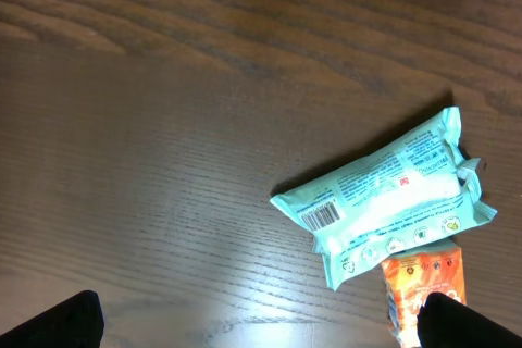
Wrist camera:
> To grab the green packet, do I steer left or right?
The green packet? right.
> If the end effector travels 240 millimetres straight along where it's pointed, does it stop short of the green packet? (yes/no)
no
